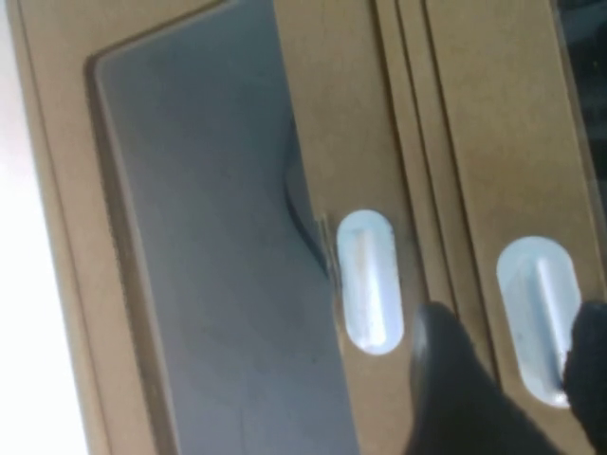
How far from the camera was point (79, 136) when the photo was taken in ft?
0.64

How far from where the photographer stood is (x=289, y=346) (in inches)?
6.74

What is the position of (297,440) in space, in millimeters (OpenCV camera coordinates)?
(0, 62, 174)

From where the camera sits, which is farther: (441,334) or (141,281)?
(141,281)

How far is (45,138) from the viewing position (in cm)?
20.2

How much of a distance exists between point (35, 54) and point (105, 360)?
0.358 feet

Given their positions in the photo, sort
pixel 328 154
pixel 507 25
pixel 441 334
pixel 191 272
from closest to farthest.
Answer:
pixel 441 334, pixel 507 25, pixel 328 154, pixel 191 272

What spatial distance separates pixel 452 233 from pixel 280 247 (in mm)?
53

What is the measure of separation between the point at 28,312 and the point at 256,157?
0.10 metres

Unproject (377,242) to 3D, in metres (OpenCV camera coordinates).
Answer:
(0.021, 0.002, 0.146)

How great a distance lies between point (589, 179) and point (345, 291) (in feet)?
0.20

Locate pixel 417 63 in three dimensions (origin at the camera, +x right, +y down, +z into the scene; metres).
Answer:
(0.029, -0.041, 0.139)

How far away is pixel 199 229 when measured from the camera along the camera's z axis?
0.602 ft

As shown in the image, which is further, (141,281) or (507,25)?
(141,281)

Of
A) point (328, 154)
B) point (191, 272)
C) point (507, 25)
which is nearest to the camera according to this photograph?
point (507, 25)

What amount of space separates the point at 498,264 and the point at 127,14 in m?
0.14

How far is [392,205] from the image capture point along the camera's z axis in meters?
0.15

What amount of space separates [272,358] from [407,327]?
4.7 centimetres

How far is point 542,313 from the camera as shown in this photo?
0.411 ft

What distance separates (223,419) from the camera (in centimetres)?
18.6

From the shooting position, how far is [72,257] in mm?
202

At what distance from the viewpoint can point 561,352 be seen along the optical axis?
12.5 cm

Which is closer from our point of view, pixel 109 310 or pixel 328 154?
pixel 328 154
